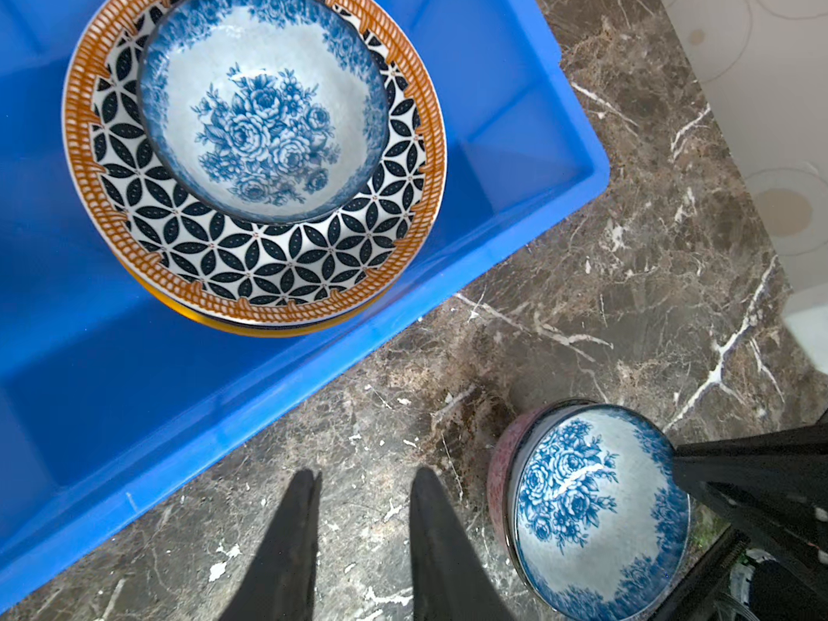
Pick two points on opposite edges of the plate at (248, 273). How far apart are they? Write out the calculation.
Real size ≈ 19.9 cm
Opposite edges: (106, 241), (402, 34)
Size in pixels = √((402 − 106)² + (241 − 34)²) = 361 px
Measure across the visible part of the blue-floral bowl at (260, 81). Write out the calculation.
Real size ≈ 11.6 cm
Opposite edges: (140, 102), (388, 102)
Size in pixels = 388 − 140 = 248 px
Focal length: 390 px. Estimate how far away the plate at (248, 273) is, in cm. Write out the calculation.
Distance from the camera = focal length × real size ÷ size in pixels = 390 × 19.9 ÷ 361 = 21.5 cm
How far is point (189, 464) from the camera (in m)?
0.149
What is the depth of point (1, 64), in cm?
22.3
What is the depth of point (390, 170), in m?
0.256
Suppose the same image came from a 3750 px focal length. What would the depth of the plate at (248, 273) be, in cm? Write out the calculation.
Distance from the camera = focal length × real size ÷ size in pixels = 3750 × 19.9 ÷ 361 = 206.7 cm
